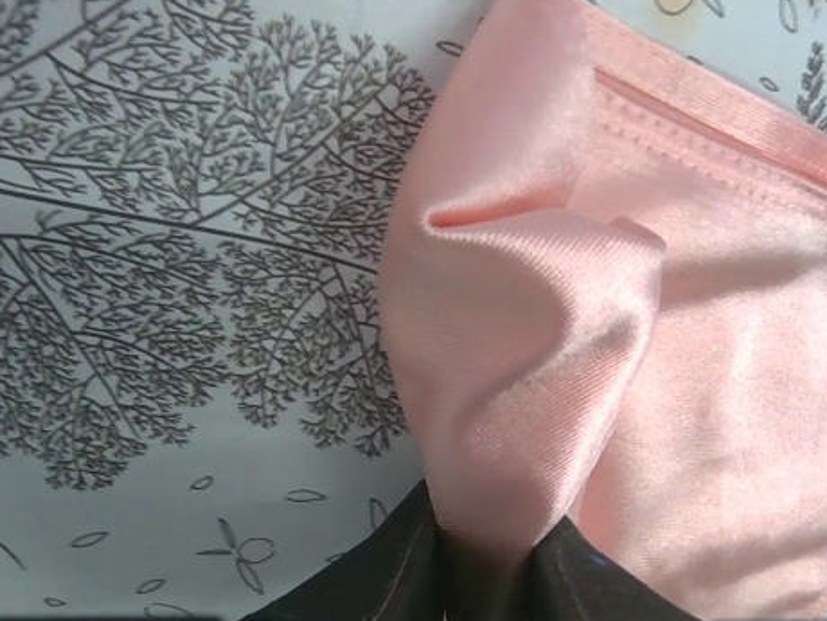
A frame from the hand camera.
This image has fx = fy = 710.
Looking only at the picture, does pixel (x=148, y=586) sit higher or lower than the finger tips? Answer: lower
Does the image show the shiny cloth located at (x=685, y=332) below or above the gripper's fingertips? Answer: above
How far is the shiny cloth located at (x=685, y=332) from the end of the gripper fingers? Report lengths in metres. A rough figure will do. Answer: approx. 0.06m
